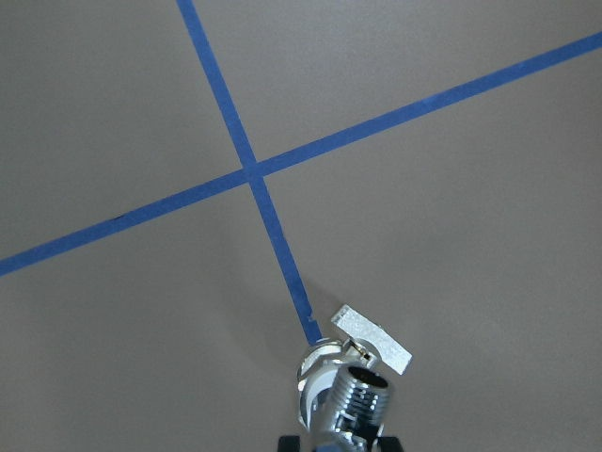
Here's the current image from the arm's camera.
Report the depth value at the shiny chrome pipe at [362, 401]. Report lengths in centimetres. approx. 13.6 centimetres
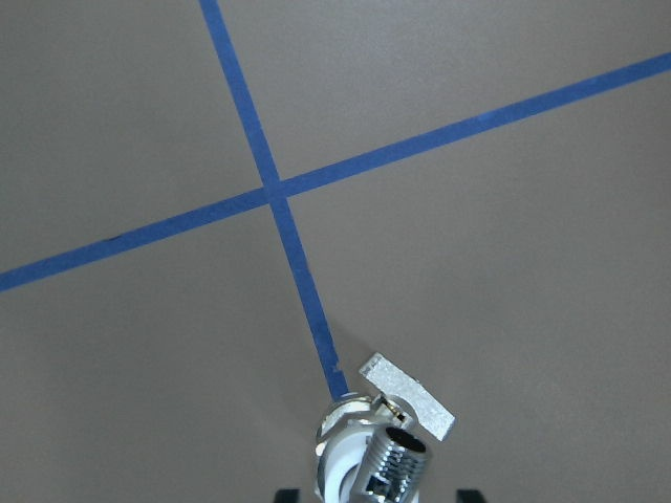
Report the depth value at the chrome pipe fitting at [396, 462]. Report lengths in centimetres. approx. 15.6 centimetres
